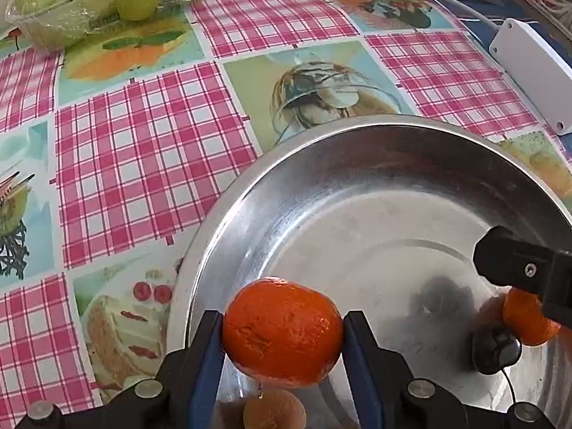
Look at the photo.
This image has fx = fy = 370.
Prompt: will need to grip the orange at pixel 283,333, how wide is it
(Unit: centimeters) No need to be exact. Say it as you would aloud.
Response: Four centimetres

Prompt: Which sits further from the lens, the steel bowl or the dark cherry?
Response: The steel bowl

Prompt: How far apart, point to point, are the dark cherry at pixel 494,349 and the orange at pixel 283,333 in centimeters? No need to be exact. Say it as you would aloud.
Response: Twelve centimetres

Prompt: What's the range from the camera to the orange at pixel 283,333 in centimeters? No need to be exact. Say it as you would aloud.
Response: Ten centimetres

